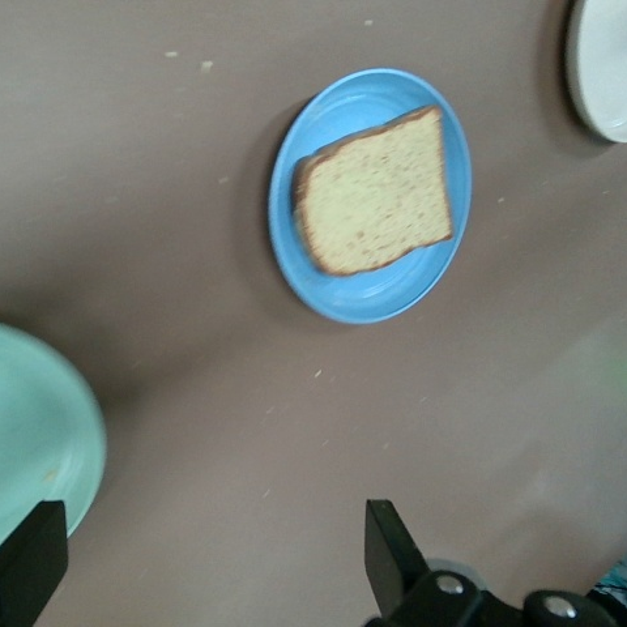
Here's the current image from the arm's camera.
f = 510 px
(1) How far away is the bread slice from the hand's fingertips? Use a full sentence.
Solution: From the end effector fingertips to the bread slice it is 12.3 inches.
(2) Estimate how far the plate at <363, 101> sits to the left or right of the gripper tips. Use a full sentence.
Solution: Measured sideways from the fingers, the position of the plate at <363, 101> is 4.0 inches to the right.
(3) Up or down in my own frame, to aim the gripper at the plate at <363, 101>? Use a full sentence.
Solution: For pointing at the plate at <363, 101>, the required vertical shift in gripper coordinates is up.
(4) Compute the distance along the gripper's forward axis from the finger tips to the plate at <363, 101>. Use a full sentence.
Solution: The plate at <363, 101> lies ahead of the gripper tips, along the gripper axis, by 10.1 inches.
